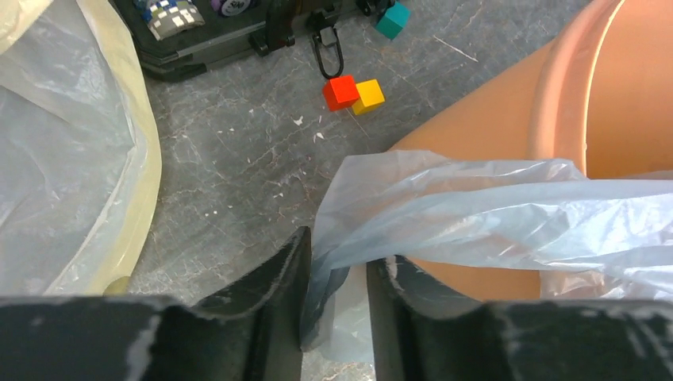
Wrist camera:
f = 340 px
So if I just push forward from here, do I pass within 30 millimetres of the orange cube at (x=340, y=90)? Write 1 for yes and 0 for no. 0
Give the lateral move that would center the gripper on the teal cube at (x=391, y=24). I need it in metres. 0.058 to the right
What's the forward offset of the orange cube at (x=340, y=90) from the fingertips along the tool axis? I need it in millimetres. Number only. 207
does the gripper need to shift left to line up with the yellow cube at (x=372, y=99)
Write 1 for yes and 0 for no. 0
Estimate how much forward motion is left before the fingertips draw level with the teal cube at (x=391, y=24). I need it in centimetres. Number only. 29.7
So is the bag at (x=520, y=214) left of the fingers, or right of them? right
